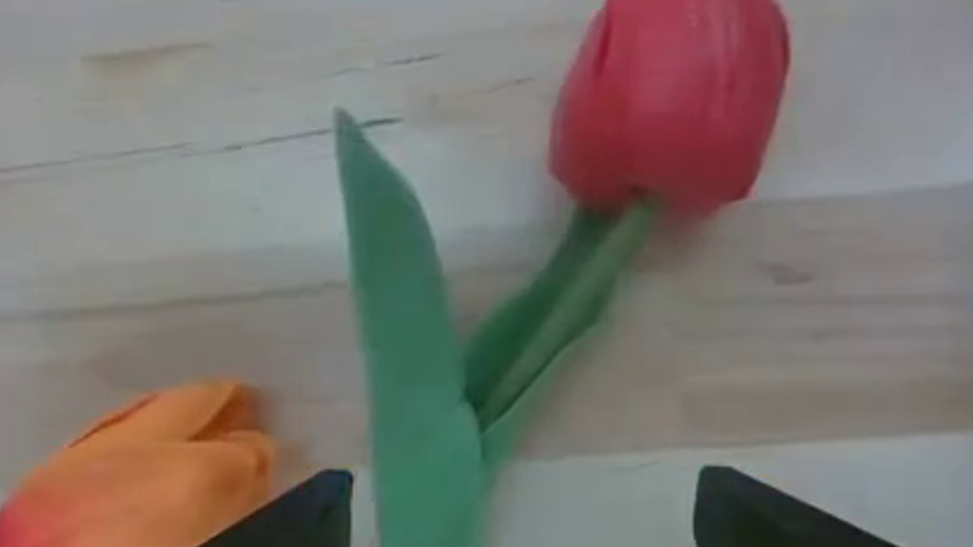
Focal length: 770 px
- Teleop check: in the wrist view, should I jog up or down to line up with the red tulip located at (678, 72), and how far, in cm?
- Moving 6cm up aligns it.
- Give the horizontal offset in the image from the fingertips to the red tulip located at (678, 72). I need it in cm.
- Around 2cm to the right.
- What distance separates the red tulip located at (678, 72) from the camera, in cm?
- The camera is 11cm from the red tulip located at (678, 72).
